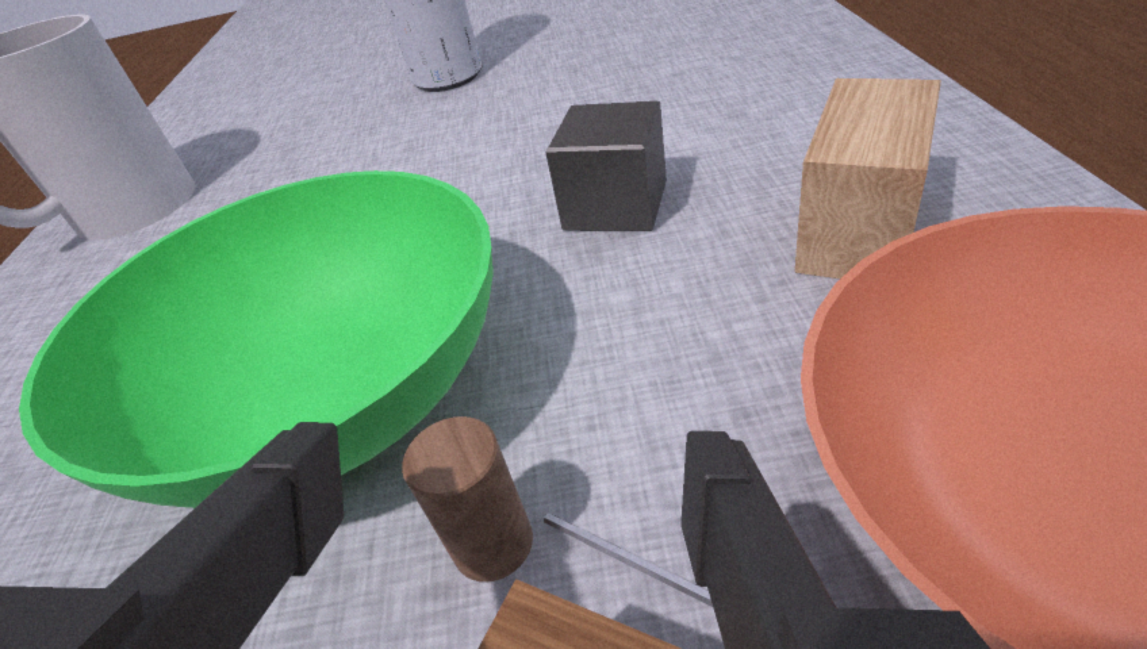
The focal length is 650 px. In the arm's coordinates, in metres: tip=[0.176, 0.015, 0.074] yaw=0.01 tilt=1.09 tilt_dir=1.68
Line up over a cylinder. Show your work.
Cylinder: pixel (470, 498)
Where the gripper would land if lowered straight down: (565, 609)
Error right in the picture: about -0.016 m
Error up in the picture: about 0.010 m
Picture right, in the arm's axes = (cos(yaw), sin(yaw)) = (cos(0.01), sin(0.01)) = (1.000, 0.010)
Picture up, in the arm's axes = (-sin(yaw), cos(yaw)) = (-0.010, 1.000)
Move = error right * picture right + error up * picture up = -0.016 * (1.000, 0.010) + 0.010 * (-0.010, 1.000) = (-0.016, 0.010) m
New position = tip + move = (0.176, 0.015) + (-0.016, 0.010) = (0.160, 0.025) m
Distance to move = sqrt((-0.016)^2 + 0.010^2) = 0.019 m
Lined up to begin with (within 0.02 m)? 0.019 < 0.02, so yes
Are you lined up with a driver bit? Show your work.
Driver bit: pixel (629, 559)
Where the gripper would land if lowered straight down: (565, 609)
Error right in the picture: about 0.019 m
Error up in the picture: about 0.012 m
Picture right, in the arm's axes = (cos(yaw), sin(yaw)) = (cos(0.01), sin(0.01)) = (1.000, 0.010)
Picture up, in the arm's axes = (-sin(yaw), cos(yaw)) = (-0.010, 1.000)
Move = error right * picture right + error up * picture up = 0.019 * (1.000, 0.010) + 0.012 * (-0.010, 1.000) = (0.019, 0.012) m
New position = tip + move = (0.176, 0.015) + (0.019, 0.012) = (0.195, 0.027) m
Distance to move = sqrt(0.019^2 + 0.012^2) = 0.022 m
Lined up (within 0.02 m)? 0.022 >= 0.02, so no
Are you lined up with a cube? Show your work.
Cube: pixel (609, 166)
Where the gripper would land if lowered straight down: (565, 609)
Error right in the picture: about 0.020 m
Error up in the picture: about 0.174 m
Picture right, in the arm's axes = (cos(yaw), sin(yaw)) = (cos(0.01), sin(0.01)) = (1.000, 0.010)
Picture up, in the arm's axes = (-sin(yaw), cos(yaw)) = (-0.010, 1.000)
Move = error right * picture right + error up * picture up = 0.020 * (1.000, 0.010) + 0.174 * (-0.010, 1.000) = (0.018, 0.174) m
New position = tip + move = (0.176, 0.015) + (0.018, 0.174) = (0.194, 0.189) m
Distance to move = sqrt(0.018^2 + 0.174^2) = 0.175 m
Lined up (within 0.02 m)? 0.175 >= 0.02, so no
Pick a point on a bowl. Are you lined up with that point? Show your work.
Bowl: pixel (998, 418)
Where the gripper would land if lowered straight down: (565, 609)
Error right in the picture: about 0.129 m
Error up in the picture: about 0.049 m
Picture right, in the arm's axes = (cos(yaw), sin(yaw)) = (cos(0.01), sin(0.01)) = (1.000, 0.010)
Picture up, in the arm's axes = (-sin(yaw), cos(yaw)) = (-0.010, 1.000)
Move = error right * picture right + error up * picture up = 0.129 * (1.000, 0.010) + 0.049 * (-0.010, 1.000) = (0.129, 0.050) m
New position = tip + move = (0.176, 0.015) + (0.129, 0.050) = (0.305, 0.065) m
Distance to move = sqrt(0.129^2 + 0.050^2) = 0.138 m
Lined up (within 0.02 m)? 0.138 >= 0.02, so no
